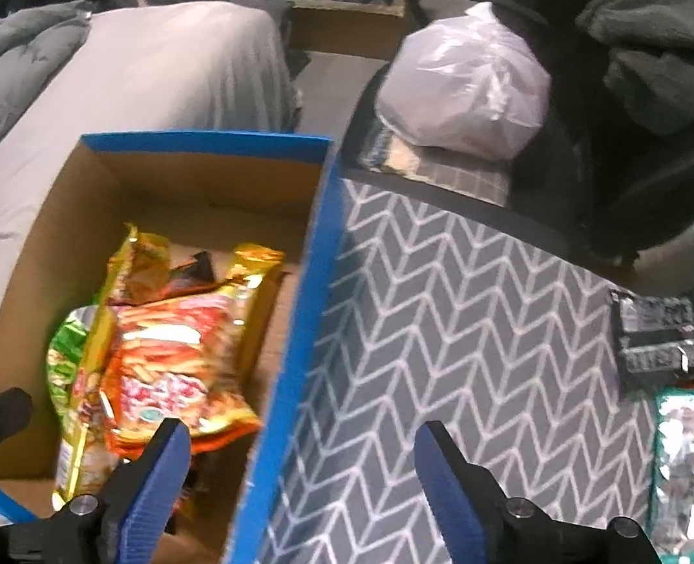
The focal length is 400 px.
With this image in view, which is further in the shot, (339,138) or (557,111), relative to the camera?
(339,138)

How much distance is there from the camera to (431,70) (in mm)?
508

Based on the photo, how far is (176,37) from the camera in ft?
2.913

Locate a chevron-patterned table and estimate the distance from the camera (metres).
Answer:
(447, 327), 0.308 metres

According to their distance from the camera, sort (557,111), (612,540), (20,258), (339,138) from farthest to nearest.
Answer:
(339,138), (557,111), (20,258), (612,540)

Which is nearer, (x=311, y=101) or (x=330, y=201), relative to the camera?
(x=330, y=201)

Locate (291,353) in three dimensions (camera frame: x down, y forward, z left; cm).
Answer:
(3.9, 21.7, 3.0)

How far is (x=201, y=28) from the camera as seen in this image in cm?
89.4

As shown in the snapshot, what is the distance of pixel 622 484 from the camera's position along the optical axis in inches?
9.81

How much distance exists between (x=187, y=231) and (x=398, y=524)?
31.0cm

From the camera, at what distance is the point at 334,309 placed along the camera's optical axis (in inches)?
12.48

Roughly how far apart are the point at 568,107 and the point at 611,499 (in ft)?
2.251

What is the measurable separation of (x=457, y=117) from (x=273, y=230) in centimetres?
34.3

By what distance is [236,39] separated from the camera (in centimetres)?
89.9

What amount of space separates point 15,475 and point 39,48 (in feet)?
4.386

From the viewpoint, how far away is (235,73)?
91.6 cm

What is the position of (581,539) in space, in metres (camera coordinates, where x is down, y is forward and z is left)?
(0.059, 0.069, -0.059)

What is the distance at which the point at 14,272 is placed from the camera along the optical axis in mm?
227
